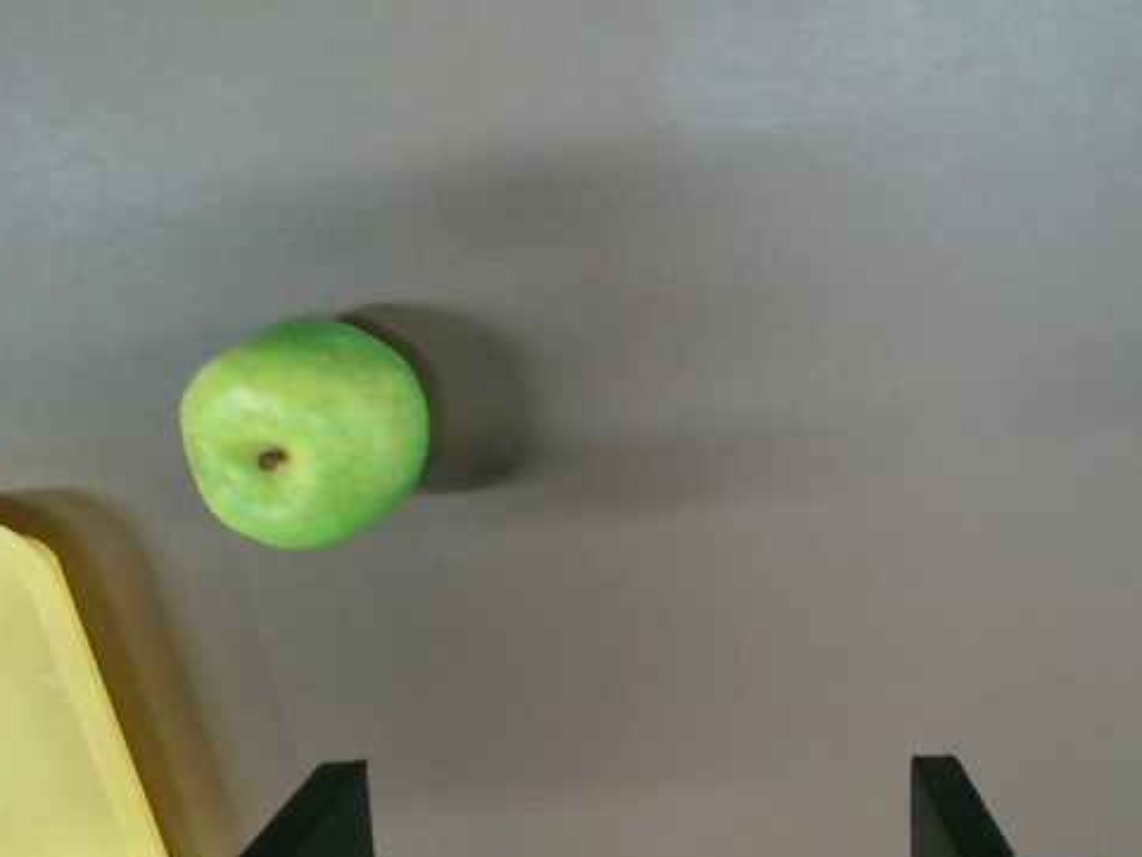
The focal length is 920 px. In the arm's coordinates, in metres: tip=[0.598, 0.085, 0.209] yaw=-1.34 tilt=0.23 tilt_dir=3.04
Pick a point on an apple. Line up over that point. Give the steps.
Apple: at (302, 419)
Spot straight below the gripper: (707, 417)
Gap right in the image ≈ -0.129 m
Gap up in the image ≈ 0.020 m
Image right, in the arm's axes = (cos(yaw), sin(yaw)) = (cos(-1.34), sin(-1.34)) = (0.229, -0.973)
Image up, in the arm's axes = (-sin(yaw), cos(yaw)) = (0.973, 0.229)
Move = gap right * image right + gap up * image up = -0.129 * (0.229, -0.973) + 0.020 * (0.973, 0.229) = (-0.010, 0.130) m
New position = tip + move = (0.598, 0.085) + (-0.010, 0.130) = (0.588, 0.215) m
Distance to move = sqrt((-0.010)^2 + 0.130^2) = 0.130 m
Lined up already (within 0.02 m)? 0.130 >= 0.02, so no
